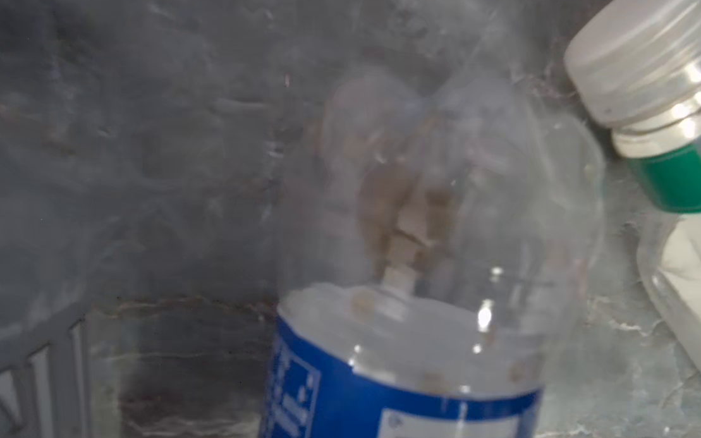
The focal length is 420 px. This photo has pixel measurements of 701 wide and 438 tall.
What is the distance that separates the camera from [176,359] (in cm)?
11.8

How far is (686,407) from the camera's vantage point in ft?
0.468

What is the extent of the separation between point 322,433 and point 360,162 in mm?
68

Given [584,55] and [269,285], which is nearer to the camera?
[584,55]

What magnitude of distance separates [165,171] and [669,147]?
0.408 ft

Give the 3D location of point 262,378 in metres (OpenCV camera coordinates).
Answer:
(-0.023, 0.041, 0.121)

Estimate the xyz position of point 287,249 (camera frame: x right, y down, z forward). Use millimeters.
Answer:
(-16, 8, 118)

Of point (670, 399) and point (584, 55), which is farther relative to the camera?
point (670, 399)

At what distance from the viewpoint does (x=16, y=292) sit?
11.2 cm

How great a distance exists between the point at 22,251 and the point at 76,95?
36mm

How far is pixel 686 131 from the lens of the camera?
0.300 feet

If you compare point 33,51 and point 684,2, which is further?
point 33,51

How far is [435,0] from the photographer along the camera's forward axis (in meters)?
0.117

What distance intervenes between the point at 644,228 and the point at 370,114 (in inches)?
3.95

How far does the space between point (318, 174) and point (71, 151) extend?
2.23 inches

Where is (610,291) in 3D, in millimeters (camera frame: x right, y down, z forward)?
(89, 23, 134)

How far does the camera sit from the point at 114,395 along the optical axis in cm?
11.7

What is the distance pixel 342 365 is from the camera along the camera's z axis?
0.070m

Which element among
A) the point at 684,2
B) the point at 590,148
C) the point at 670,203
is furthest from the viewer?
the point at 590,148

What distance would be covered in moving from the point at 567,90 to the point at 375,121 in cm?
6.1

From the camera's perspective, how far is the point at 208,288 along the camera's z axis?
0.384 ft

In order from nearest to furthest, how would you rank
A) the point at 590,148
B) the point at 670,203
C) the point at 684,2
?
the point at 684,2 < the point at 670,203 < the point at 590,148

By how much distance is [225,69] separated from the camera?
0.368 ft
